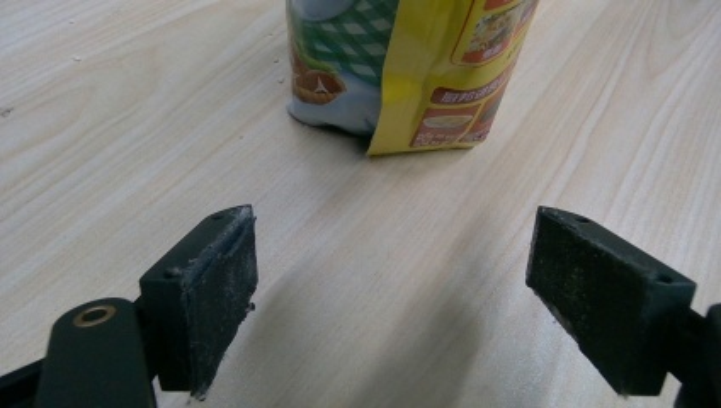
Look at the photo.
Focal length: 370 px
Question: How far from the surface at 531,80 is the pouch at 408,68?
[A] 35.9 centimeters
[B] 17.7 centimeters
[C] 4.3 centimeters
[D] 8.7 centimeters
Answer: D

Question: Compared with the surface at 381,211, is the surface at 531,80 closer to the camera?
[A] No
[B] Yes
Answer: A

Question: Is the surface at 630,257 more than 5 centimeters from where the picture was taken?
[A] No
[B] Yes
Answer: B

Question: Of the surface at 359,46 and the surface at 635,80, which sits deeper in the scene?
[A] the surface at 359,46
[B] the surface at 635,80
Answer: B

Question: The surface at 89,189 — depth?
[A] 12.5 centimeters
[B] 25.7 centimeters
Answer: A

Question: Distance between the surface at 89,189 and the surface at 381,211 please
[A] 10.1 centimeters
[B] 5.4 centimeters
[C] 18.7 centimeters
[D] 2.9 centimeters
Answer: A

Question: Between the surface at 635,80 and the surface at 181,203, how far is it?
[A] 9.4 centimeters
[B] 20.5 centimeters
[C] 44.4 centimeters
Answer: B

